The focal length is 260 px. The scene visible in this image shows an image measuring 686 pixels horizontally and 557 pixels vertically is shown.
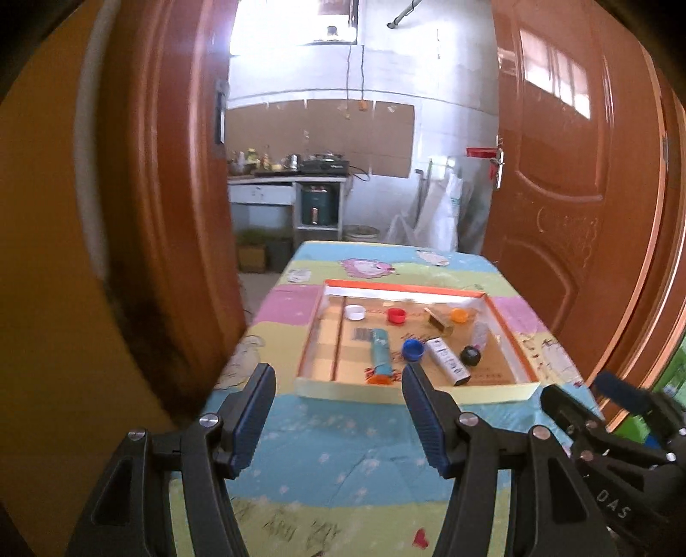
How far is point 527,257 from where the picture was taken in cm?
77.2

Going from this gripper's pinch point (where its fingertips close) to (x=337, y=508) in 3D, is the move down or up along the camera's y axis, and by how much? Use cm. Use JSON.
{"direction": "down", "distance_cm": 14.2}

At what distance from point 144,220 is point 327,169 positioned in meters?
1.57

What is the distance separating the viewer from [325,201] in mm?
1766

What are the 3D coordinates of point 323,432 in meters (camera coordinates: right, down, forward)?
(-0.017, 0.133, 0.240)

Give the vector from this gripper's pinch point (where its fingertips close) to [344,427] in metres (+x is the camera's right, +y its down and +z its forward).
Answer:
(0.004, 0.096, 0.116)

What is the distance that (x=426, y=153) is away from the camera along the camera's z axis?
186.7 centimetres

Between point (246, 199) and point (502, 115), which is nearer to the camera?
point (502, 115)

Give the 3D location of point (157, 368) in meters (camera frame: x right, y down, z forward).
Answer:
(-0.175, 0.066, 0.201)

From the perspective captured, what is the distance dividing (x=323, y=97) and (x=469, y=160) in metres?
1.34

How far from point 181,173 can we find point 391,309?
0.34 m

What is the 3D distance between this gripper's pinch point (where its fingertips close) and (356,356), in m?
0.21

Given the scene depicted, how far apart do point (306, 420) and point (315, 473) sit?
0.06 meters

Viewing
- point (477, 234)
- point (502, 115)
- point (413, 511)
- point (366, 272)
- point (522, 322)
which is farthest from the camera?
point (477, 234)

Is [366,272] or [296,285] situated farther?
[366,272]

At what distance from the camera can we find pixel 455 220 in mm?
1443

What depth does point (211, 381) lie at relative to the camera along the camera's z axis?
285 millimetres

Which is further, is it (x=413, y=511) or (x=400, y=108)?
(x=400, y=108)

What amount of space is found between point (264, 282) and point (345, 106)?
157.2 cm

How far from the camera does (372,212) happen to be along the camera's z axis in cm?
209.5

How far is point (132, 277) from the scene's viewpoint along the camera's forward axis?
7.71 inches

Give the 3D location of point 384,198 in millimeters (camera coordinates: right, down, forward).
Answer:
(363, -838, 2044)

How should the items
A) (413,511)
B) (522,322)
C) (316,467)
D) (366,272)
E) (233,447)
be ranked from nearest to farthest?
(233,447)
(413,511)
(316,467)
(522,322)
(366,272)

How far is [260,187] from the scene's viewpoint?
1.62 m

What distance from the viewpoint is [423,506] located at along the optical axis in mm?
170

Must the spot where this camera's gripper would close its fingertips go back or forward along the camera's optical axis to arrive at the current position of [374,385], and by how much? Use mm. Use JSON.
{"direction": "forward", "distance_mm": 126}

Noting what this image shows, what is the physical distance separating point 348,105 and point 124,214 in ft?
7.13
